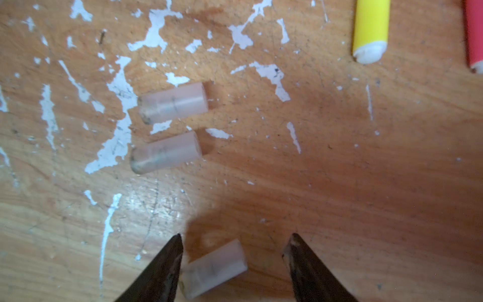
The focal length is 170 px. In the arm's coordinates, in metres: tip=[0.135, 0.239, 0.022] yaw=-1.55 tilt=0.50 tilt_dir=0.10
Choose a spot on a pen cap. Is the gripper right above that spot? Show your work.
Pen cap: at (182, 102)
Spot straight below the gripper: (234, 234)
Error right in the picture: about -0.027 m
Error up in the picture: about 0.073 m
Picture right, in the arm's axes = (cos(yaw), sin(yaw)) = (cos(-1.55), sin(-1.55)) = (0.021, -1.000)
Picture up, in the arm's axes = (-sin(yaw), cos(yaw)) = (1.000, 0.021)
Move = error right * picture right + error up * picture up = -0.027 * (0.021, -1.000) + 0.073 * (1.000, 0.021) = (0.072, 0.029) m
New position = tip + move = (0.135, 0.239) + (0.072, 0.029) = (0.207, 0.268) m
Distance to move = sqrt(0.072^2 + 0.029^2) = 0.078 m
Lined up (within 0.02 m)? 0.078 >= 0.02, so no
